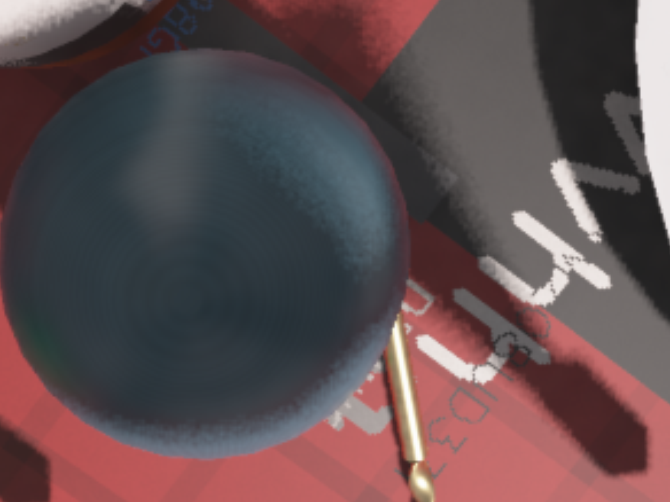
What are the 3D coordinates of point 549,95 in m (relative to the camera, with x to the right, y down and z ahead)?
(0.038, -0.028, 0.147)

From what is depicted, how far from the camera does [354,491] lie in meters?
0.160

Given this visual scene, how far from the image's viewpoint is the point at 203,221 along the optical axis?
0.092 meters

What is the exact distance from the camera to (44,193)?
98 millimetres

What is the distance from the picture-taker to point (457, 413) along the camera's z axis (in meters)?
0.158

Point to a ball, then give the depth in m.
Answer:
[203,253], 0.092 m

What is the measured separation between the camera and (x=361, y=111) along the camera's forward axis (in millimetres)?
145

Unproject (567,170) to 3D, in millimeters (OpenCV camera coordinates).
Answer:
(42, -15, 150)

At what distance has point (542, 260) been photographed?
153 mm

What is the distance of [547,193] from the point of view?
15.0cm

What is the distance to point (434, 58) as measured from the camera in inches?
5.67
